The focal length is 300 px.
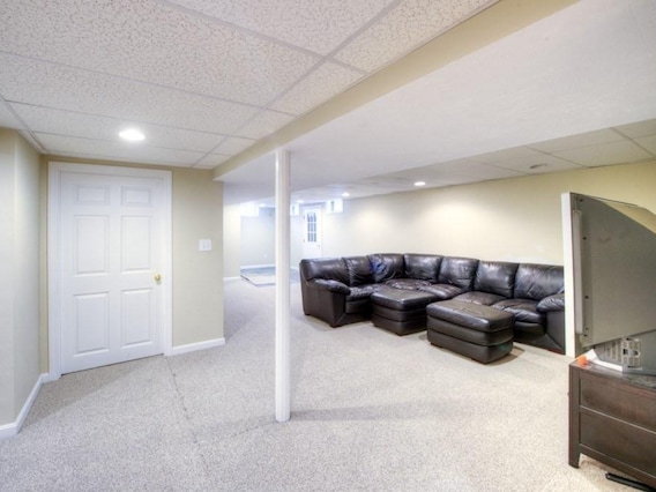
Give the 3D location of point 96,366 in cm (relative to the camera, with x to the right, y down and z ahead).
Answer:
(-244, 127, 308)

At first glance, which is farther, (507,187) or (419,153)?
(507,187)

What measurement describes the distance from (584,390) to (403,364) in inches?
65.7

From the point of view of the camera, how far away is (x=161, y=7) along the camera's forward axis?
0.96m

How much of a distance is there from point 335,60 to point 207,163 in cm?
238

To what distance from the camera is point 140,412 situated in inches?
91.7

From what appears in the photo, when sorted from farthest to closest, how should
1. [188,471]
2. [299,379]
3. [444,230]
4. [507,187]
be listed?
[444,230]
[507,187]
[299,379]
[188,471]

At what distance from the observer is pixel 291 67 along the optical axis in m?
1.35

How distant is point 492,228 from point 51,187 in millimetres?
5834

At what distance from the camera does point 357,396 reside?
2.62 meters

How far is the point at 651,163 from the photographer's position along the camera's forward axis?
3.64 m

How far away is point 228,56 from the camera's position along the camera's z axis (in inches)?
48.9

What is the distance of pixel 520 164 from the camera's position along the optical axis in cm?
392

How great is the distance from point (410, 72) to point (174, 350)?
141 inches

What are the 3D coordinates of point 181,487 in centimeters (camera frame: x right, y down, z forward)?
(-81, 134, 165)

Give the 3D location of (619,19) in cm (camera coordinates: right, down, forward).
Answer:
(83, -65, 91)

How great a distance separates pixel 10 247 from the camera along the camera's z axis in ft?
6.69

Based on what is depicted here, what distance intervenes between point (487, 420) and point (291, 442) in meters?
1.46

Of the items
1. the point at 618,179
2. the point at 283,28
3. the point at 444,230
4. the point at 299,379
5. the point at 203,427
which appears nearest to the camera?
the point at 283,28

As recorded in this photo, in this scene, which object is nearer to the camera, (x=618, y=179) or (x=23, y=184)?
(x=23, y=184)

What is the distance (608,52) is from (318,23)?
3.24 feet

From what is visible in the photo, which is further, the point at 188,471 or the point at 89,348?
the point at 89,348

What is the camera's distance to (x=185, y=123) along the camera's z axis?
2.01m
